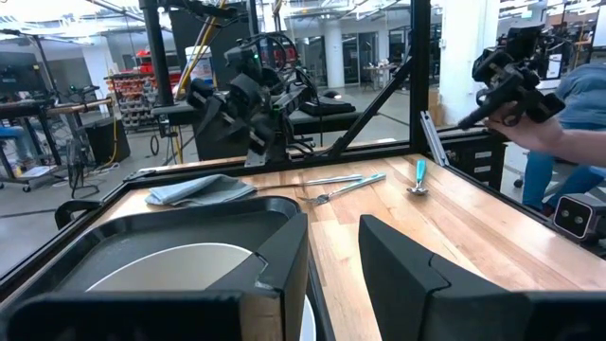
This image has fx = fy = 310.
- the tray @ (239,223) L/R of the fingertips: left
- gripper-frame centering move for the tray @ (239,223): left by 123 millimeters; down by 197 millimeters
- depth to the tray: 514 millimeters
